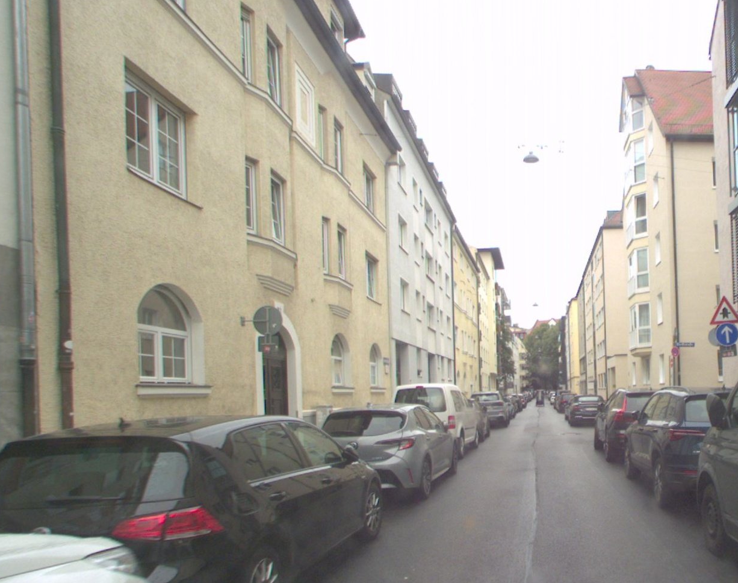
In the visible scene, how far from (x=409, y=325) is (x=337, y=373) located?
8302mm

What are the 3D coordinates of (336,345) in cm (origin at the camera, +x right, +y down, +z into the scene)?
(-90, 170, 1939)

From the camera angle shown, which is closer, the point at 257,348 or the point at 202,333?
the point at 202,333

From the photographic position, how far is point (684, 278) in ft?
74.7

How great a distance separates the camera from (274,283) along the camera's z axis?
14.5m

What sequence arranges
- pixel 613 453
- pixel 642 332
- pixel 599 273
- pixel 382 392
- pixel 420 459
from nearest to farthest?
pixel 420 459
pixel 613 453
pixel 382 392
pixel 642 332
pixel 599 273

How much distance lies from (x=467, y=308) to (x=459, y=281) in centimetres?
492

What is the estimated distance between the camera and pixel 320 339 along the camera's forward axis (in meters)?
17.0

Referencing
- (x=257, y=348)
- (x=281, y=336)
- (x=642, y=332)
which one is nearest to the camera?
(x=257, y=348)

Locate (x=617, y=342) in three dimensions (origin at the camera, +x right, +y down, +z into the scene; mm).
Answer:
(19691, 3618, 43778)

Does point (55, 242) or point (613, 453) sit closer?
point (55, 242)

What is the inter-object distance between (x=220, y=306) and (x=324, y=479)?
25.5ft

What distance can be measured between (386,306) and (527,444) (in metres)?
9.75

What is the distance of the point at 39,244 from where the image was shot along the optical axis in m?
8.56

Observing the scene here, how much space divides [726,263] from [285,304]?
40.3 ft

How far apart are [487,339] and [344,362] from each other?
165 ft

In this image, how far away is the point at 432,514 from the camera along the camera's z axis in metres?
7.14

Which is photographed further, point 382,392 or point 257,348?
point 382,392

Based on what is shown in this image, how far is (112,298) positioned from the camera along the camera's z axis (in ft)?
31.5

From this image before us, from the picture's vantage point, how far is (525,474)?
33.1ft

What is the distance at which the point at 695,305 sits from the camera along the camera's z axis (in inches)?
884

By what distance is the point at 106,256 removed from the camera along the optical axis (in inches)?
378

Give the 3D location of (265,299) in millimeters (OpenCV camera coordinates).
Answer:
(-2097, 225, 14104)
